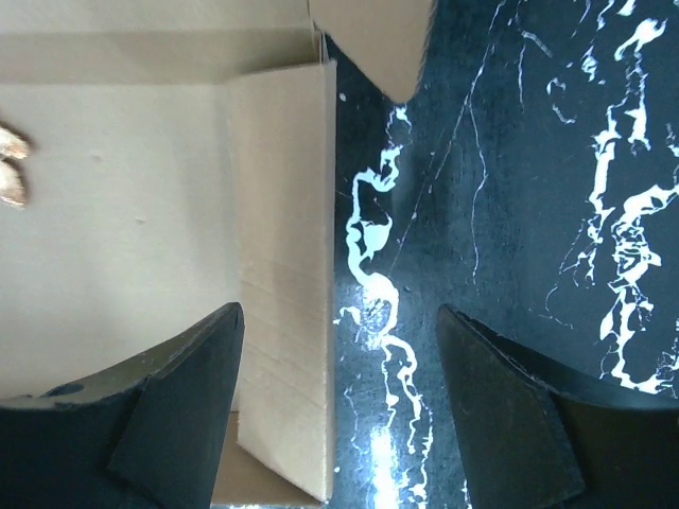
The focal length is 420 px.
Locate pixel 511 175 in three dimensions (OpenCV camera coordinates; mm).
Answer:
(82, -41, 203)

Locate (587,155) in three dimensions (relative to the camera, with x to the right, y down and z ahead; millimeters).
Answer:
(118, -50, 200)

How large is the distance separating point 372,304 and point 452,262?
0.155ft

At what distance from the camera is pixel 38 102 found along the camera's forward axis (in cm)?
19.0

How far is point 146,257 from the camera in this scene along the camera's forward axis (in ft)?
0.697

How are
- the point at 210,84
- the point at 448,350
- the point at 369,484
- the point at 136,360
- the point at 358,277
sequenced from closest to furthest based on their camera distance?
the point at 136,360 < the point at 448,350 < the point at 210,84 < the point at 358,277 < the point at 369,484

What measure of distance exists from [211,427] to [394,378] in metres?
0.141

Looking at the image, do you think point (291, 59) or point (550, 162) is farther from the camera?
point (550, 162)

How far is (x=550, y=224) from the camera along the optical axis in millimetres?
210

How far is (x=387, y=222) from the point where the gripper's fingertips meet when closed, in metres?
0.075

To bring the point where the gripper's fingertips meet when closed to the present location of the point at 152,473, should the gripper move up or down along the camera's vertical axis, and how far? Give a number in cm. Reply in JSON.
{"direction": "down", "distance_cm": 2.2}

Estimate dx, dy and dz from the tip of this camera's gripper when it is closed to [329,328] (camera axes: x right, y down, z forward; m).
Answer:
(-0.004, 0.007, 0.011)

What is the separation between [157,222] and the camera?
20.7 centimetres

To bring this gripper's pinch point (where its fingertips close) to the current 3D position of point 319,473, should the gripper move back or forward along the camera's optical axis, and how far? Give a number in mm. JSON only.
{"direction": "forward", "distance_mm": 27}

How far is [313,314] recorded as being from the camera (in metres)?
0.160

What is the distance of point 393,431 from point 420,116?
0.582 feet

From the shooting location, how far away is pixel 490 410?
96 mm

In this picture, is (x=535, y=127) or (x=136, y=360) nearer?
(x=136, y=360)

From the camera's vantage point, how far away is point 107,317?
222 millimetres

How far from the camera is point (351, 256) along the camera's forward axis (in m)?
0.215

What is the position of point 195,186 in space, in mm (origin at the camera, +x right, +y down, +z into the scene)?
(-72, -36, 202)

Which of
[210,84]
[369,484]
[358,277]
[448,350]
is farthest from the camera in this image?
[369,484]

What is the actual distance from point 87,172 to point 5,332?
105 mm

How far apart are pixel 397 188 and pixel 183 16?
0.115 m

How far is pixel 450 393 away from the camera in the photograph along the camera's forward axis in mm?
132

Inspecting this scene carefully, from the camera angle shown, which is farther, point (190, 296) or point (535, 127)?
point (190, 296)

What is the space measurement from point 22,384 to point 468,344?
0.253 metres
